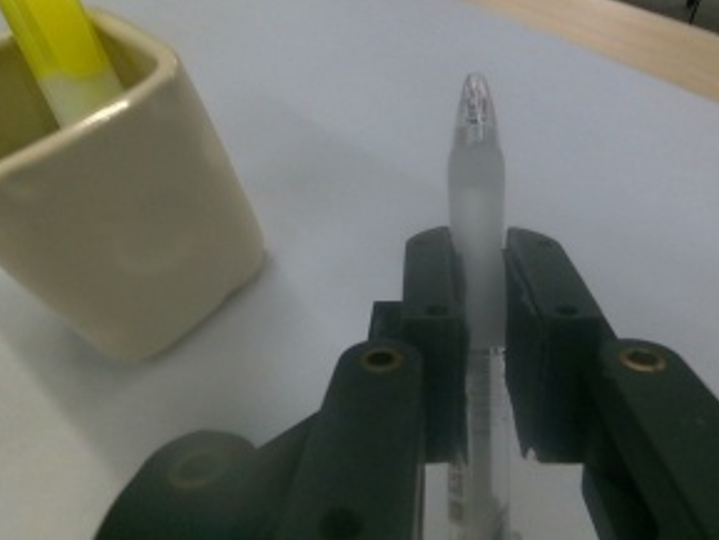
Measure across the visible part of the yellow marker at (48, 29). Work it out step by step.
Physical span ~ 2.4 cm
Edges: (19, 44), (86, 11)
Apparent span = sqrt((86 - 19)**2 + (44 - 11)**2) = 75 px
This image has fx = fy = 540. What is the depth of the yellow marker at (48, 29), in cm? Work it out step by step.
Distance from the camera = focal length * physical span / apparent span = 540 * 2.4 / 75 = 17.3 cm
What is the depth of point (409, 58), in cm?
35.4
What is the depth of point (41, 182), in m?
0.150
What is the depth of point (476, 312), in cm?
9.0
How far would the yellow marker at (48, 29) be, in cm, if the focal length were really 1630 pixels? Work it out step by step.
Distance from the camera = focal length * physical span / apparent span = 1630 * 2.4 / 75 = 52.2 cm
